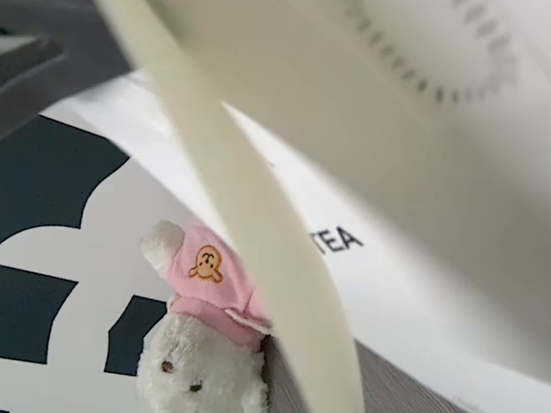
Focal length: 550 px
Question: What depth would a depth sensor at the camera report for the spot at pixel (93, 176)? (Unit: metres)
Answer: The depth is 0.698 meters.

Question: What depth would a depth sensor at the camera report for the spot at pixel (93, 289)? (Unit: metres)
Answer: The depth is 0.740 meters.

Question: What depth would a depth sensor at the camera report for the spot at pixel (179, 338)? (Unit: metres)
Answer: The depth is 0.543 meters.

